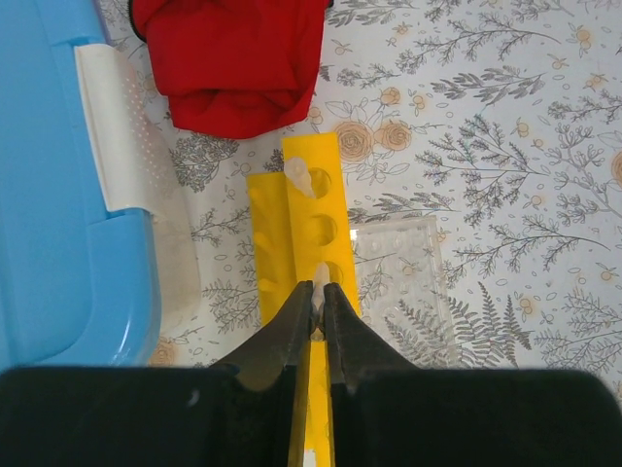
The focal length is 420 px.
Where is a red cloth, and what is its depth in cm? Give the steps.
Location: (233, 48)
Opposite edges: (153, 69), (317, 69)
Apparent size = 317 - 153 = 164 px
Physical size ≈ 14.0 cm
Distance from the camera = focal length * physical size / apparent size = 420 * 14.0 / 164 = 35.9 cm
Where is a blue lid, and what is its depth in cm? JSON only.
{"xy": [36, 292], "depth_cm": 17.8}
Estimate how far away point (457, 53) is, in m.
0.40
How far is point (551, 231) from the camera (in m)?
0.37
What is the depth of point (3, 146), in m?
0.19
